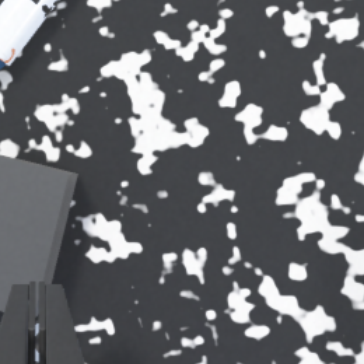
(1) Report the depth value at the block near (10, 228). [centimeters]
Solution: 17.4
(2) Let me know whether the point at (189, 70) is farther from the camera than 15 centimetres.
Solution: Yes
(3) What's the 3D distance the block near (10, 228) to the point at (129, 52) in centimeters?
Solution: 7.8
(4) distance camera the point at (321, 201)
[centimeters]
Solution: 20.6
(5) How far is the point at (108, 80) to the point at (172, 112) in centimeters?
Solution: 2.6
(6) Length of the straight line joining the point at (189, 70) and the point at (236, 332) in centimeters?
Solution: 9.3
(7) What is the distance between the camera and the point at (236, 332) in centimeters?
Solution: 20.5
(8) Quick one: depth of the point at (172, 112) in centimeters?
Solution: 20.2
